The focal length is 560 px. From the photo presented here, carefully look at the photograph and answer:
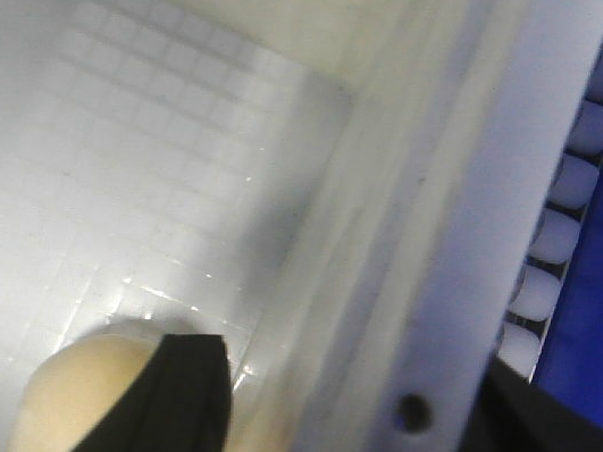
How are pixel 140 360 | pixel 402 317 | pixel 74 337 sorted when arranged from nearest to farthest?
pixel 402 317
pixel 140 360
pixel 74 337

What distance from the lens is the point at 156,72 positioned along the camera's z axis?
0.310m

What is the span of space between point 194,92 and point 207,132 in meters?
0.023

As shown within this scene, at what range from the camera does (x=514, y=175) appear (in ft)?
0.236

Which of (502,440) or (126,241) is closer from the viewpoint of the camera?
(502,440)

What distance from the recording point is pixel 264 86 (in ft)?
1.019

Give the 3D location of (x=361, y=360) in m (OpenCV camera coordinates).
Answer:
(0.008, 0.018, 0.075)

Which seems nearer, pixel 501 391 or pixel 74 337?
pixel 501 391

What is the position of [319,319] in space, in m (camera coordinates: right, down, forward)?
(0.003, 0.017, 0.104)

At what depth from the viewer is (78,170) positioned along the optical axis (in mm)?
300

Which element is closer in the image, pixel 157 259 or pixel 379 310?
pixel 379 310

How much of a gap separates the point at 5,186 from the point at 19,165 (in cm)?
1.3

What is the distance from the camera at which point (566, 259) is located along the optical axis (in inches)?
12.91

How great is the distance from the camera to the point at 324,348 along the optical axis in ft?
0.274

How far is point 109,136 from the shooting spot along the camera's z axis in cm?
30.5

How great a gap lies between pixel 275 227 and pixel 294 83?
8.2 cm

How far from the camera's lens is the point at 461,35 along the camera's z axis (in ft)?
0.289

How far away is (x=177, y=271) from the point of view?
0.297 m

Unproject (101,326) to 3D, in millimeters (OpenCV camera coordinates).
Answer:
(-99, 50, 282)

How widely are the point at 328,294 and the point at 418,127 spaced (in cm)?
3.7

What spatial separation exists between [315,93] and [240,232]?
0.279 ft

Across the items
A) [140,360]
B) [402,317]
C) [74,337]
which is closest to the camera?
[402,317]

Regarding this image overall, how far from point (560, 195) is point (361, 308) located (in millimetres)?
291
